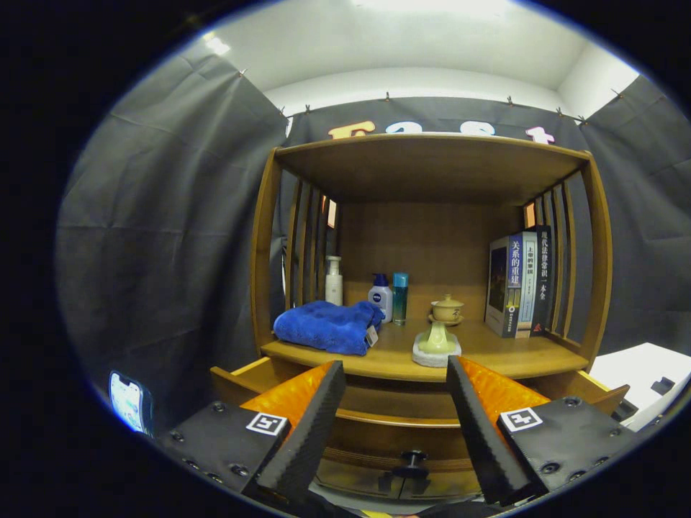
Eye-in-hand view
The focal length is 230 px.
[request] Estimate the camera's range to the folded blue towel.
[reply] 35 cm
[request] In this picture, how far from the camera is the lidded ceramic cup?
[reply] 43 cm
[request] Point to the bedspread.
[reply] I don't see the bedspread anywhere in the frame.
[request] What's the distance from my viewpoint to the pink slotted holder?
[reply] The camera can't see the pink slotted holder from here.
